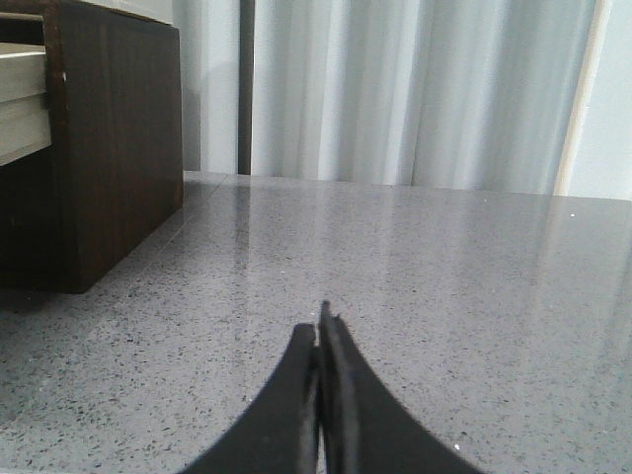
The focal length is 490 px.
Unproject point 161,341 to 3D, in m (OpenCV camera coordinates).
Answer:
(-0.100, 0.076, 0.322)

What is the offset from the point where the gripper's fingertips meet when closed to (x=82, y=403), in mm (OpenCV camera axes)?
(-126, 63, 146)

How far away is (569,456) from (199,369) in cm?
20.7

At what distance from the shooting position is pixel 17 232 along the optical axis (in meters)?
0.36

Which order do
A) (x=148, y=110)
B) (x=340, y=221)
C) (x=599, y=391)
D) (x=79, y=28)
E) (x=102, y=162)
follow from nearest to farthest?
1. (x=599, y=391)
2. (x=79, y=28)
3. (x=102, y=162)
4. (x=148, y=110)
5. (x=340, y=221)

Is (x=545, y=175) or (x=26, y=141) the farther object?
(x=545, y=175)

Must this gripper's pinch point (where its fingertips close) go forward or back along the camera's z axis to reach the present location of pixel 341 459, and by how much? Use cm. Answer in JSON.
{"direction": "back", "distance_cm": 4.8}

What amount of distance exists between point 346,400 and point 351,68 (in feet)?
2.36

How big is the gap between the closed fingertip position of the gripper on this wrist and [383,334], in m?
0.24

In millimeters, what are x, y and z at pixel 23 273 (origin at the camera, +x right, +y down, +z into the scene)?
(-219, 36, 371)

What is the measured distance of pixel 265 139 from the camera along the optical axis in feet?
2.59

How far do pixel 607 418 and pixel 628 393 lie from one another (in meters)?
0.04

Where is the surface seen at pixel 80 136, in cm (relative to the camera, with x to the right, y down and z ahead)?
(-16.6, -6.4, 35.1)

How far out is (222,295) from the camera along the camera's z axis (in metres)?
0.39

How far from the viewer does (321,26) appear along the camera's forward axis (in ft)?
2.38

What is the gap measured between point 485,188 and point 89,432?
2.335 ft

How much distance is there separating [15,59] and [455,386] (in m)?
0.33

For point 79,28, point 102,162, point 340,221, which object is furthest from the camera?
point 340,221

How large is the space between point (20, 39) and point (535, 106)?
2.274 ft

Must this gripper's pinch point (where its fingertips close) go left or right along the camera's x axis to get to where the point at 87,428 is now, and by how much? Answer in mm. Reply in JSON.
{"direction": "left", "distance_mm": 116}

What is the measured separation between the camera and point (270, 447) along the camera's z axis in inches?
2.61

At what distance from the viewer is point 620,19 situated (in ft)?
2.29

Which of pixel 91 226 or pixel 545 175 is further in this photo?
pixel 545 175

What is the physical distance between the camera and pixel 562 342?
0.36 m

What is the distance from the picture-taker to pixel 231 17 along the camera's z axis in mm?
724

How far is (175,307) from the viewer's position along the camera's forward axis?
366 millimetres

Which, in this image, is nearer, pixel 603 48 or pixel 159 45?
pixel 159 45
